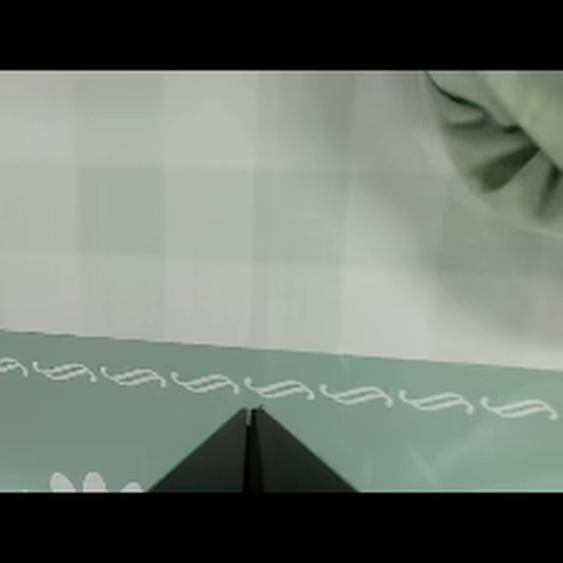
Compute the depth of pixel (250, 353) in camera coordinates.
Estimated at 27.4 cm.
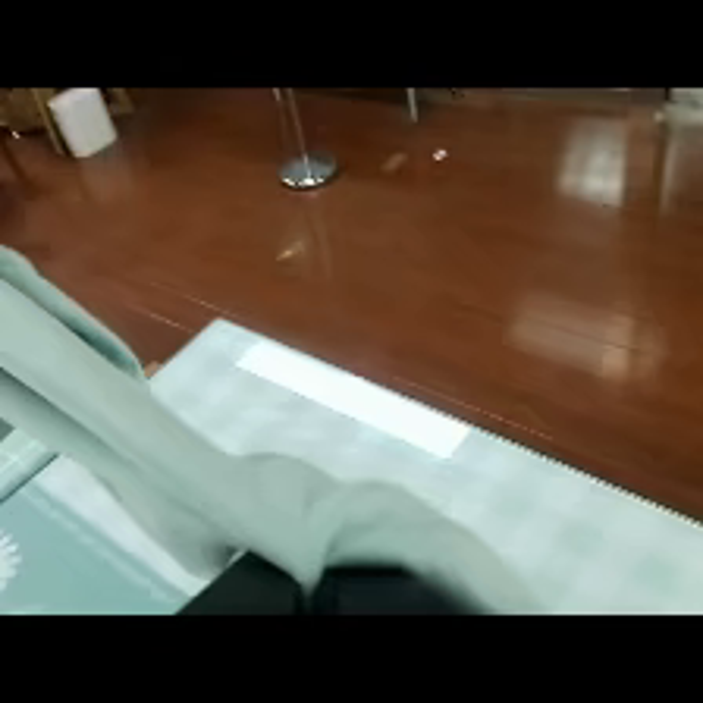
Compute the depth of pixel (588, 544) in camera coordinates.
Estimated at 72.2 cm.
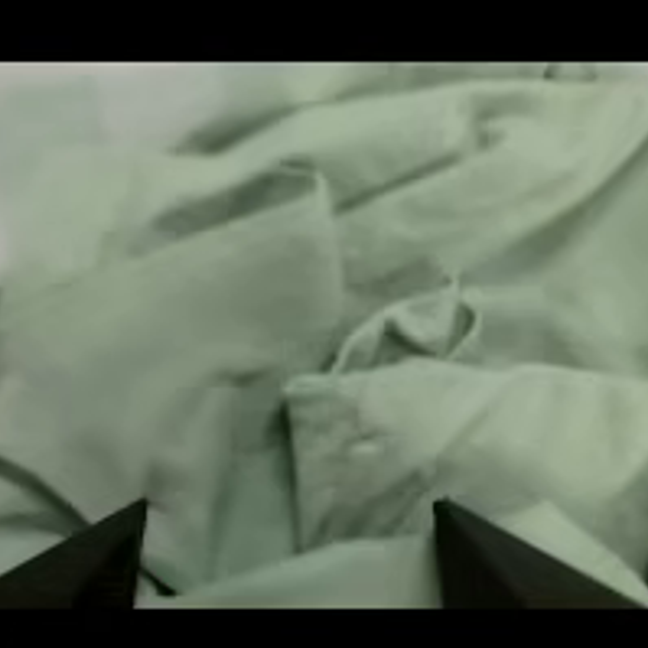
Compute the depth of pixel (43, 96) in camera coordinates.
Estimated at 24.5 cm.
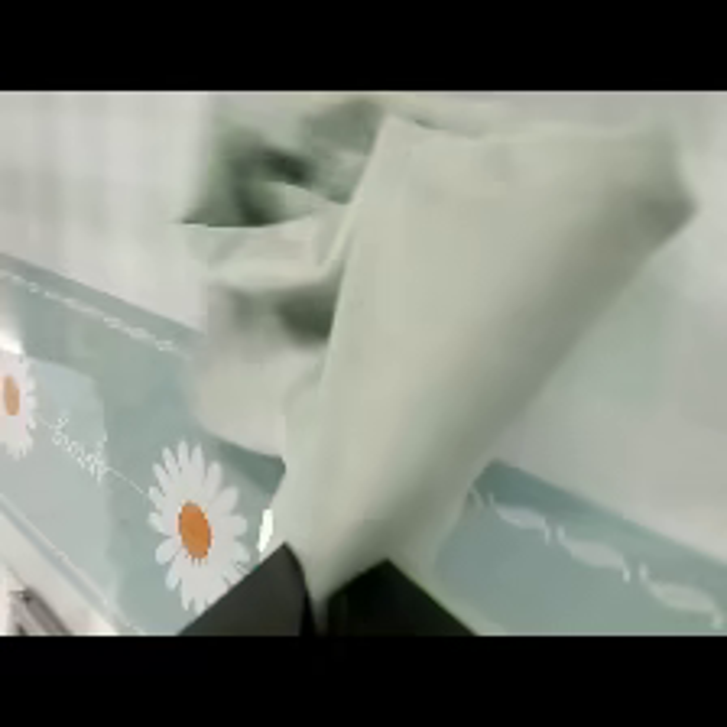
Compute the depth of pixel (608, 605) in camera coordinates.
Estimated at 29.6 cm.
